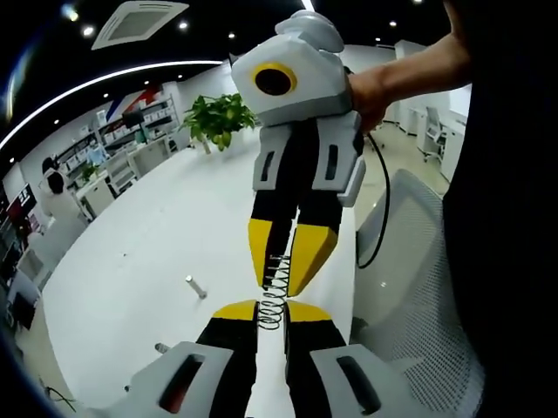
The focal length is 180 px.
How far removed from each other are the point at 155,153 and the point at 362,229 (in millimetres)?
3213

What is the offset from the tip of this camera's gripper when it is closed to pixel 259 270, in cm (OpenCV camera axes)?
(-1.4, -2.3, 0.4)

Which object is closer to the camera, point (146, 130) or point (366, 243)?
point (366, 243)

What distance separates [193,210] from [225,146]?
15.26 inches

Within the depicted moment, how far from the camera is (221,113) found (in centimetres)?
66.5

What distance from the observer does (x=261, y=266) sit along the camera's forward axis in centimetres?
11.9

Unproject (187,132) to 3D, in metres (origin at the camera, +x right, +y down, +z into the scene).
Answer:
(-0.779, -0.754, 1.390)

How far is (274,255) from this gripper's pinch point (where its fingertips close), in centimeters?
3.4

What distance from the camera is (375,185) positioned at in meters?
2.00

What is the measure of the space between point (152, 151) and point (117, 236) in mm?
2646

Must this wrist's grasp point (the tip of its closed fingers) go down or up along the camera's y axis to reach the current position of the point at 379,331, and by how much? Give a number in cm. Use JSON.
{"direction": "down", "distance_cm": 10.4}

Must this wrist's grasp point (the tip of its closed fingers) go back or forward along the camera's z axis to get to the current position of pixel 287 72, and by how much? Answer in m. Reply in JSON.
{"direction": "back", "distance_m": 0.030}

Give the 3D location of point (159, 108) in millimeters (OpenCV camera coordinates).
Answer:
(-3925, -3713, 4559)

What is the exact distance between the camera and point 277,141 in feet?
0.46

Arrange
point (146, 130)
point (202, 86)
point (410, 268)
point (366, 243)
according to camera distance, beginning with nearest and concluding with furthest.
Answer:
point (410, 268), point (366, 243), point (146, 130), point (202, 86)

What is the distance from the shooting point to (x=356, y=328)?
0.726 ft

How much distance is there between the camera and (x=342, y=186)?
103mm

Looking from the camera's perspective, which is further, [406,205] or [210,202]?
[210,202]

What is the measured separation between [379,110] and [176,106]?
24.734 ft

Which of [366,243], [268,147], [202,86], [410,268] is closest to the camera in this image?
[268,147]

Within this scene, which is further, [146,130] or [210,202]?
[146,130]

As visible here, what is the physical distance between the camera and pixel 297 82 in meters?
0.09

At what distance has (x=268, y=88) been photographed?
101mm

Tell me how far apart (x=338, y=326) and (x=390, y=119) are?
586.1 centimetres

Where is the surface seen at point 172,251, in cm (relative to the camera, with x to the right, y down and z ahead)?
(-25.0, 8.3, 39.7)

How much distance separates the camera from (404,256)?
22.8 cm

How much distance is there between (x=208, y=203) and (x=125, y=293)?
36.0 centimetres
